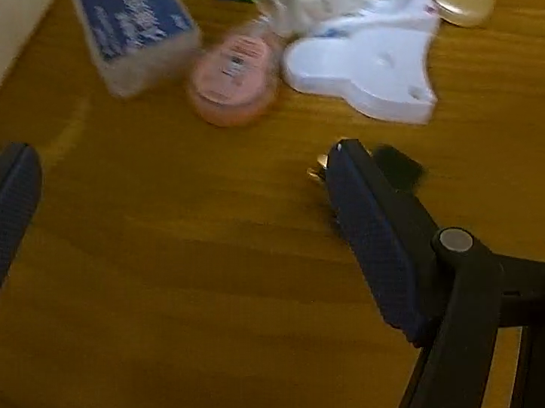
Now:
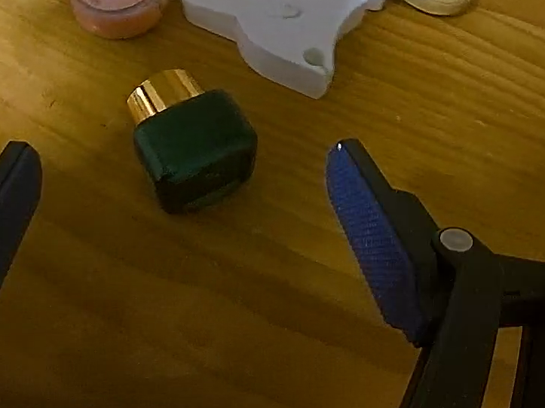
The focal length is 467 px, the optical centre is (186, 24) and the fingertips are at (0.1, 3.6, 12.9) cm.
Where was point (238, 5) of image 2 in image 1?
[346, 68]
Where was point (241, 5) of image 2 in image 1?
[348, 67]
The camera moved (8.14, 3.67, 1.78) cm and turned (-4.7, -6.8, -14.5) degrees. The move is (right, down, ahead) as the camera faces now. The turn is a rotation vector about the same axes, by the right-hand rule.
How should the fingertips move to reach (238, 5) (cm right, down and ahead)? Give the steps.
In image 1: (346, 68)
Lens distortion: small
Corrected for the turn = (346, 68) rotated by (4.7, 6.8, 14.5) degrees = (396, 78)
Parallax in x = 396 − 238 = 158 px
Pixels from centre = 396 − 186 = 210 px
Depth = (focal length × move right − pixels from centre × move ahead) / parallax = (467 × 8.14 − 210 × 1.78) / 158 = (3801.38 − 373.8) / 158 = 3427.58 / 158 = 21.7 cm
Right of the camera = (x − centre x) × depth / focal length = (238 − 186) × 21.7 / 467 = 2.4 cm
Down from the camera = (y − centre y) × depth / focal length = (5 − 24) × 21.7 / 467 = -0.9 cm
From the fingertips = (right, down, depth) − fingertips = (2.4, -0.9, 21.7) − (0.1, 3.6, 12.9) = (2.3, -4.5, 8.8) cm
Between the fingers? no
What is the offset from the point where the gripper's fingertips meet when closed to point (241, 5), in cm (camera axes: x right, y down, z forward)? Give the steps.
In image 1: (348, 67)
Lens distortion: small
Corrected for the turn = (348, 67) rotated by (4.7, 6.8, 14.5) degrees = (399, 78)
Parallax in x = 399 − 241 = 158 px
Pixels from centre = 399 − 186 = 213 px
Depth = (focal length × move right − pixels from centre × move ahead) / parallax = (467 × 8.14 − 213 × 1.78) / 158 = (3801.38 − 379.14) / 158 = 3422.24 / 158 = 21.7 cm
Right of the camera = (x − centre x) × depth / focal length = (241 − 186) × 21.7 / 467 = 2.6 cm
Down from the camera = (y − centre y) × depth / focal length = (5 − 24) × 21.7 / 467 = -0.9 cm
From the fingertips = (right, down, depth) − fingertips = (2.6, -0.9, 21.7) − (0.1, 3.6, 12.9) = (2.5, -4.5, 8.8) cm
Between the fingers? no
